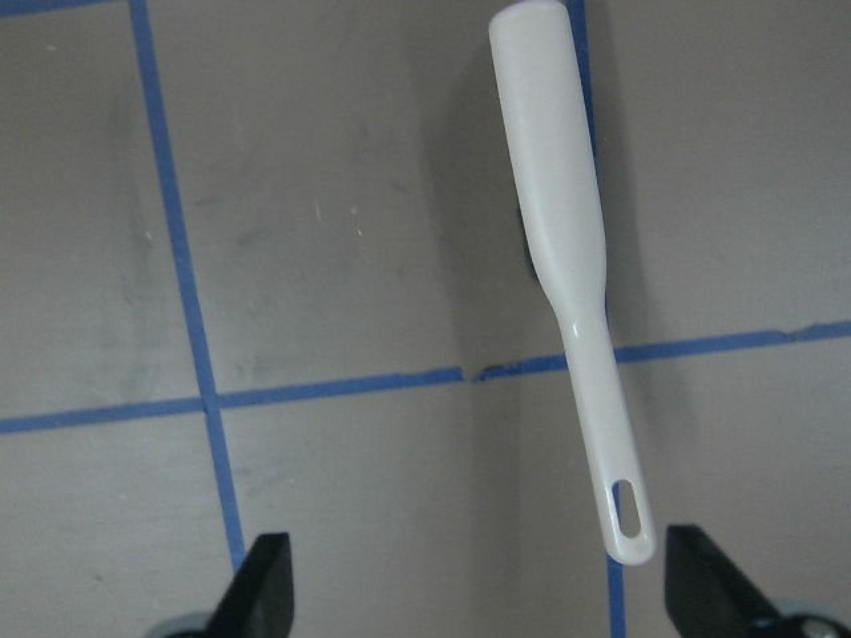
Q1. How far ahead along the tool axis is the brush handle @ (x=539, y=85) from the TCP in inches?
A1. 6.0

Q2. How much should the hand move up or down, in its own frame, to line up with the brush handle @ (x=539, y=85) in inches? Positive means up.
A2. 6.1

Q3. Looking at the gripper, is the brush handle @ (x=539, y=85) off to its left or its right?
A3. right

